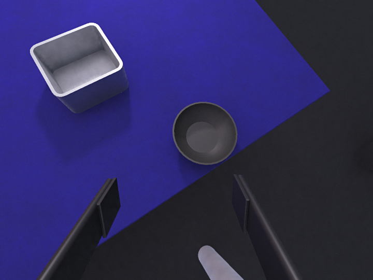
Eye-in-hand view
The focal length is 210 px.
1. How far am I from the bowl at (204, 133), measured at the fingertips?
Options: 16.3 cm | 30.6 cm
30.6 cm
2. How far am I from the bin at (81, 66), measured at the fingertips?
Options: 41.6 cm | 27.5 cm
41.6 cm
